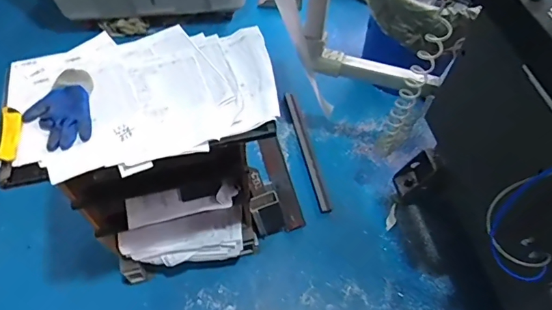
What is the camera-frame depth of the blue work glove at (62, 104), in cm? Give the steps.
Edge pixels: (64, 70), (64, 150)
Real size across the view ≈ 17.1 cm
Size in the image = 150 - 70 = 80 px
Focal length ≈ 420 px
Distance = focal length * real size / size in the image = 420 * 17.1 / 80 = 89.8 cm
